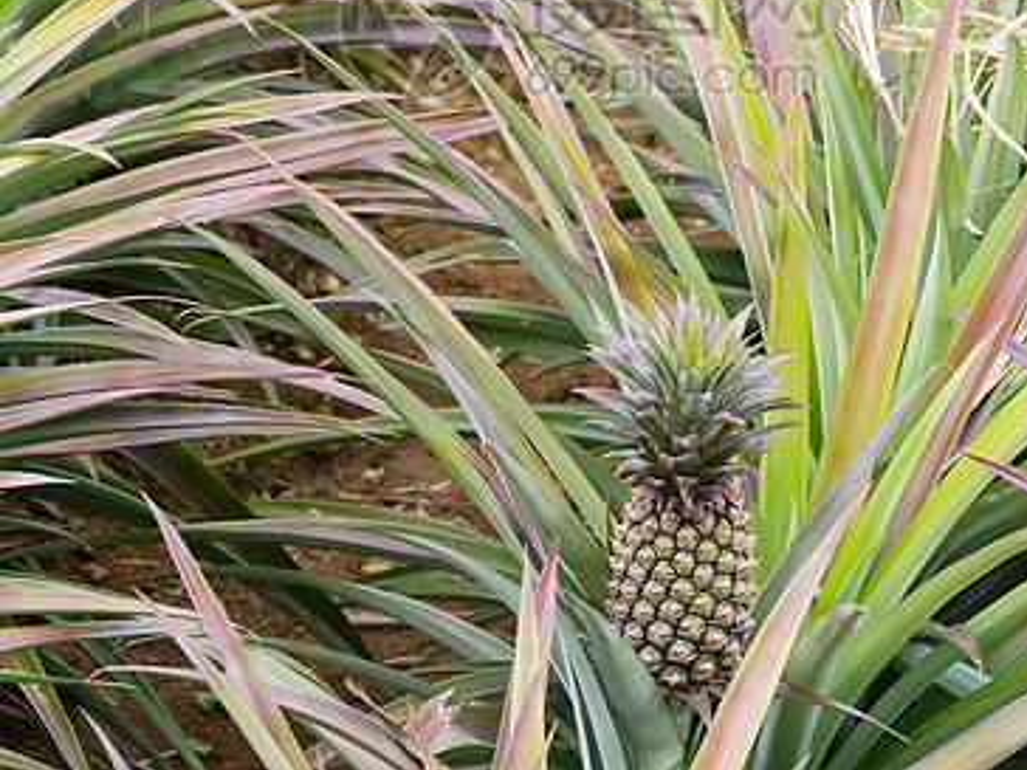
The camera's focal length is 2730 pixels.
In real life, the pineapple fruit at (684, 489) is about 0.25 m long.
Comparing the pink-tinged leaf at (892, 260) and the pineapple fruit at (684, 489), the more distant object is the pink-tinged leaf.
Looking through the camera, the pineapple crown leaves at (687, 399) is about 1.72 m away.
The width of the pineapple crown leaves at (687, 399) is 0.13 m.
